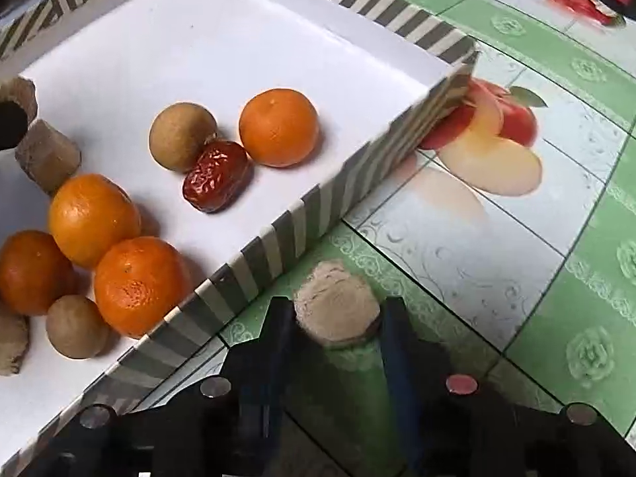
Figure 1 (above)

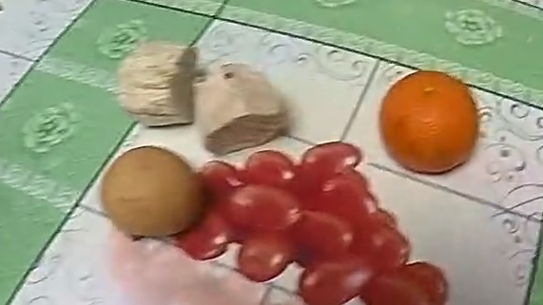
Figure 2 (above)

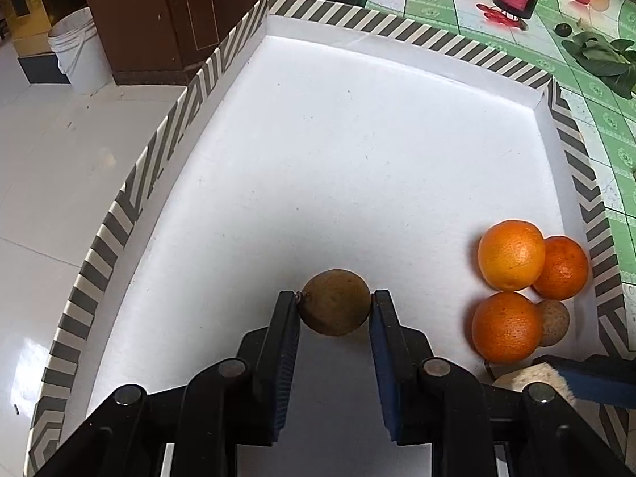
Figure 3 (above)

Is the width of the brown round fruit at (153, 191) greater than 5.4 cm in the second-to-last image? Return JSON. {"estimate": false}
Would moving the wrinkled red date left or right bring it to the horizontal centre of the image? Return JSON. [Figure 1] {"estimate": "right"}
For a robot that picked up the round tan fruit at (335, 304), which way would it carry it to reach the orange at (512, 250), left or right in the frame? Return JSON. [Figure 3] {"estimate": "right"}
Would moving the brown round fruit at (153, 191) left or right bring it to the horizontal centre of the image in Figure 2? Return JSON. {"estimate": "right"}
